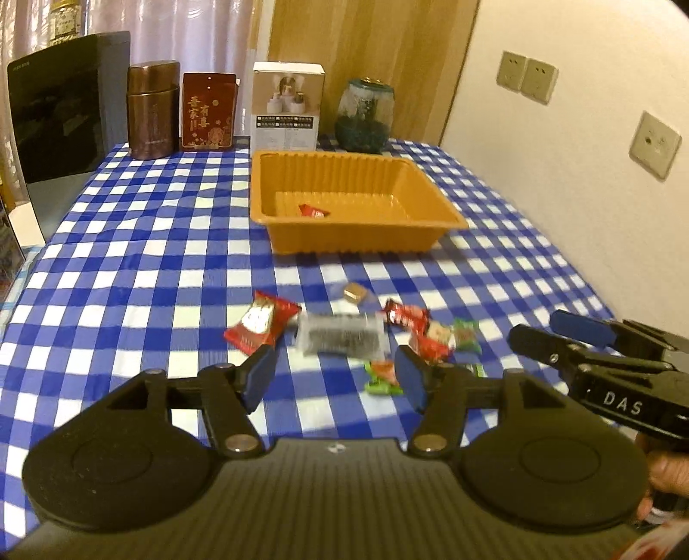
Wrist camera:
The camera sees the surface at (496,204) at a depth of 0.632 m.
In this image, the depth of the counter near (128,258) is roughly 0.339 m.
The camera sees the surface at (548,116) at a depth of 0.500 m.
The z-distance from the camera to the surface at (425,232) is 0.405 m.
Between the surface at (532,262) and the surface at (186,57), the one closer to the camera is the surface at (532,262).
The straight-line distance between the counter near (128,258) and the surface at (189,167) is 0.270 m.
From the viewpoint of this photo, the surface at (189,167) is 0.539 m away.
